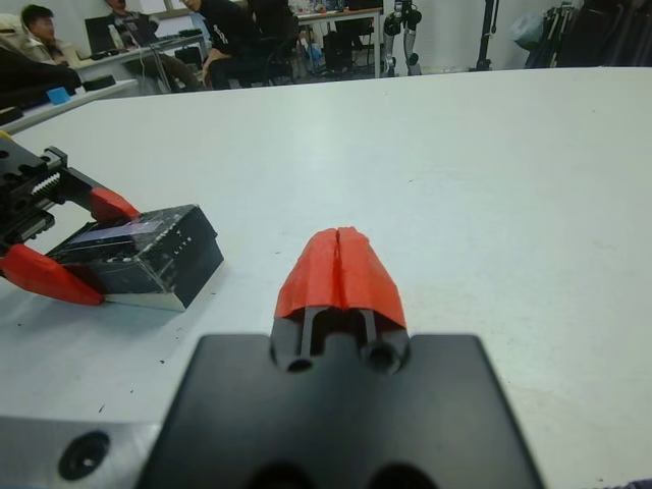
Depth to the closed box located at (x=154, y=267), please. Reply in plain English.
Roughly 15.8 centimeters from the viewpoint.
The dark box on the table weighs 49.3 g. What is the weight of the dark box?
49.3 g
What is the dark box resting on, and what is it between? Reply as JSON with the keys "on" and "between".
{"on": "white table", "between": "the red-tipped fingers of the gripper at the left"}
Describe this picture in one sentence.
A gripper with red-covered fingertips points out over a white table, while another red-tipped gripper at the left holds a dark, worn box and people sit at desks in the background.
